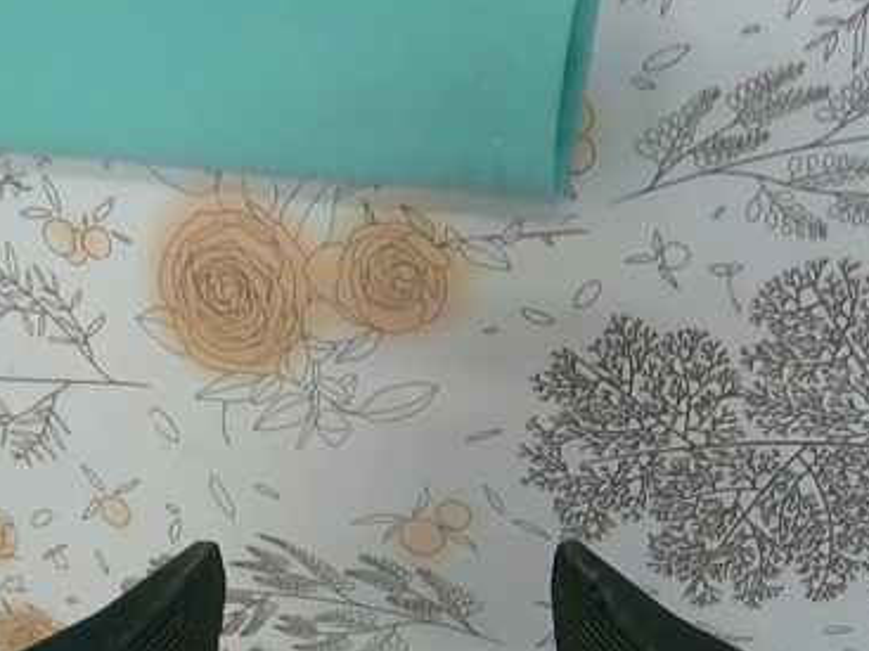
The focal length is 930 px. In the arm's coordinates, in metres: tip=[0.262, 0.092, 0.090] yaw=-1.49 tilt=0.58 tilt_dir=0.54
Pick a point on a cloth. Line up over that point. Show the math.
Cloth: at (363, 22)
Going straight down, the gripper lands at: (484, 407)
Error right in the picture ≈ -0.028 m
Error up in the picture ≈ 0.085 m
Picture right, in the arm's axes = (cos(yaw), sin(yaw)) = (cos(-1.49), sin(-1.49)) = (0.081, -0.997)
Picture up, in the arm's axes = (-sin(yaw), cos(yaw)) = (0.997, 0.081)
Move = error right * picture right + error up * picture up = -0.028 * (0.081, -0.997) + 0.085 * (0.997, 0.081) = (0.082, 0.035) m
Goal = tip + move = (0.262, 0.092) + (0.082, 0.035) = (0.344, 0.127) m
Distance to move = sqrt(0.082^2 + 0.035^2) = 0.089 m
Lined up already (within 0.02 m)? 0.089 >= 0.02, so no
